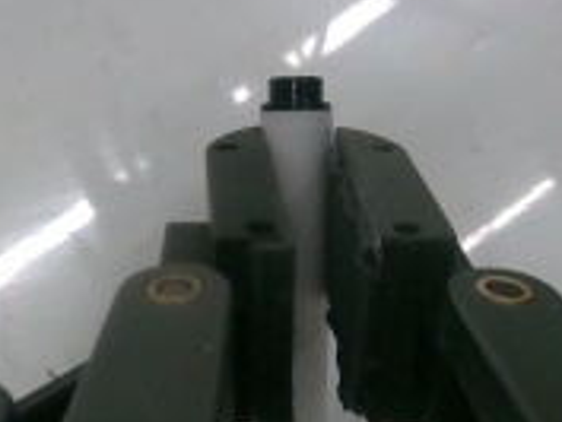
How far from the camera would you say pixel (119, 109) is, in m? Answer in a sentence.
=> From where the picture was taken, pixel (119, 109) is about 0.13 m away.
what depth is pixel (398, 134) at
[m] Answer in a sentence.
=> In camera coordinates, pixel (398, 134) has a depth of 0.14 m.
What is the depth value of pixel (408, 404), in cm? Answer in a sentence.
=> The distance from the camera to pixel (408, 404) is 9 cm.
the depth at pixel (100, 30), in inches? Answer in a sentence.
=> The camera is separated from pixel (100, 30) by 5 in.
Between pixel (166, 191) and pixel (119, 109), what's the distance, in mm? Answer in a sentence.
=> The actual distance between pixel (166, 191) and pixel (119, 109) is close to 18 mm.
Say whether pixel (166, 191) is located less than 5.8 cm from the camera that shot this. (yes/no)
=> No
